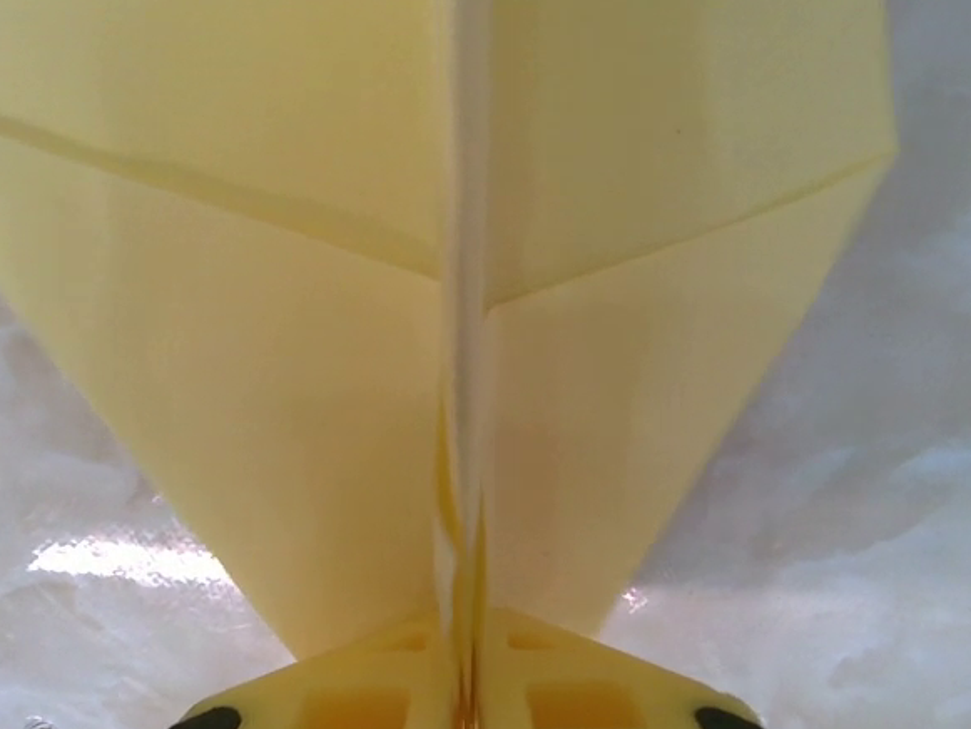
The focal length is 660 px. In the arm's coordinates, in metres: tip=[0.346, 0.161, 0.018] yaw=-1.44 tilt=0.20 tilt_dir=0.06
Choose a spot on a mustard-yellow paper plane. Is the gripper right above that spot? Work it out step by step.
Mustard-yellow paper plane: at (268, 318)
Where the gripper would land: (469, 604)
Gap right in the picture ≈ -0.027 m
Gap up in the picture ≈ 0.045 m
Picture right, in the arm's axes = (cos(yaw), sin(yaw)) = (cos(-1.44), sin(-1.44)) = (0.130, -0.991)
Picture up, in the arm's axes = (-sin(yaw), cos(yaw)) = (0.991, 0.130)
Move = gap right · picture right + gap up · picture up = -0.027 · (0.130, -0.991) + 0.045 · (0.991, 0.130) = (0.041, 0.033) m
Target = tip + move = (0.346, 0.161) + (0.041, 0.033) = (0.387, 0.194) m
Distance to move = √(0.041² + 0.033²) = 0.053 m
Lined up (within 0.02 m)? 0.053 ≥ 0.02, so no
